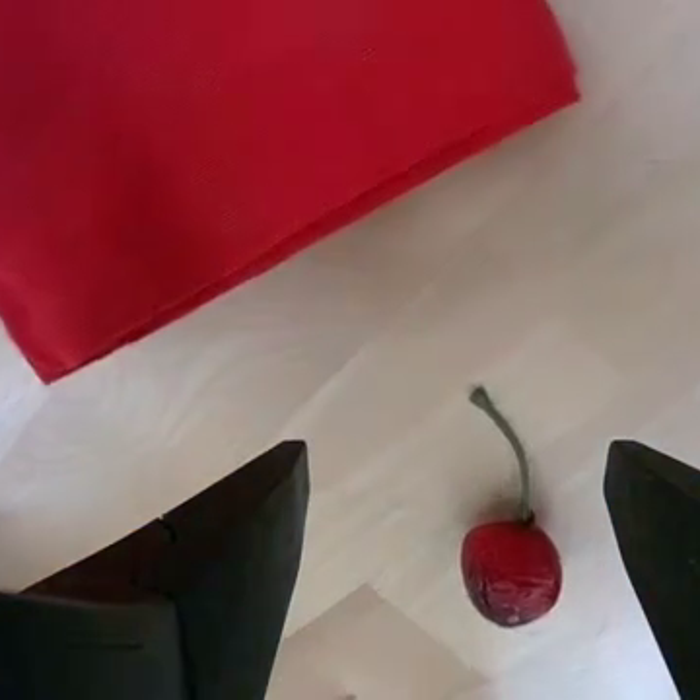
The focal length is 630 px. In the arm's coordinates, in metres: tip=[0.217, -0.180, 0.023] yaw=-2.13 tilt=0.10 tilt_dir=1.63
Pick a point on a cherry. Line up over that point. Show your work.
Cherry: pixel (512, 570)
Where the gripper would land: (441, 391)
Error right in the picture ≈ 0.017 m
Error up in the picture ≈ -0.037 m
Picture right, in the arm's axes = (cos(yaw), sin(yaw)) = (cos(-2.13), sin(-2.13)) = (-0.531, -0.848)
Picture up, in the arm's axes = (-sin(yaw), cos(yaw)) = (0.848, -0.531)
Move = error right * picture right + error up * picture up = 0.017 * (-0.531, -0.848) + (-0.037) * (0.848, -0.531) = (-0.040, 0.005) m
Goal = tip + move = (0.217, -0.180) + (-0.040, 0.005) = (0.177, -0.175) m
Distance to move = sqrt((-0.040)^2 + 0.005^2) = 0.040 m
Already lined up (within 0.02 m)? 0.040 >= 0.02, so no
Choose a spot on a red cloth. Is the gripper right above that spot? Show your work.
Red cloth: pixel (205, 144)
Where the gripper would land: (441, 391)
Error right in the picture ≈ -0.039 m
Error up in the picture ≈ 0.052 m
Picture right, in the arm's axes = (cos(yaw), sin(yaw)) = (cos(-2.13), sin(-2.13)) = (-0.531, -0.848)
Picture up, in the arm's axes = (-sin(yaw), cos(yaw)) = (0.848, -0.531)
Move = error right * picture right + error up * picture up = -0.039 * (-0.531, -0.848) + 0.052 * (0.848, -0.531) = (0.065, 0.005) m
Goal = tip + move = (0.217, -0.180) + (0.065, 0.005) = (0.282, -0.175) m
Distance to move = sqrt(0.065^2 + 0.005^2) = 0.065 m
Lined up (within 0.02 m)? 0.065 >= 0.02, so no
